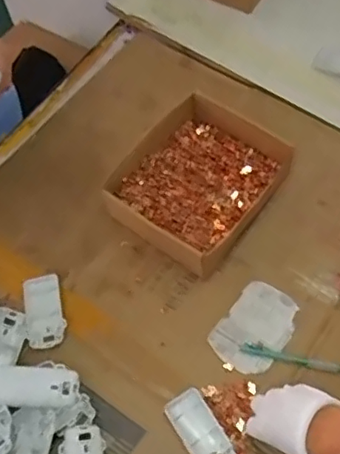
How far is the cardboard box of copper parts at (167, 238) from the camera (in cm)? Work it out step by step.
Endpoints: (243, 116), (147, 242)
True size ≈ 21.9 cm
Size in the image = √((243 - 147)² + (242 - 116)²) = 158 px
Focal length ≈ 590 px
Depth = focal length · true size / size in the image = 590 · 21.9 / 158 = 81.8 cm
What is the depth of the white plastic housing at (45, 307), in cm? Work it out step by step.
Endpoints: (36, 277), (50, 348)
True size ≈ 9.4 cm
Size in the image = √((50 - 36)² + (348 - 277)²) = 72 px
Depth = focal length · true size / size in the image = 590 · 9.4 / 72 = 77.0 cm
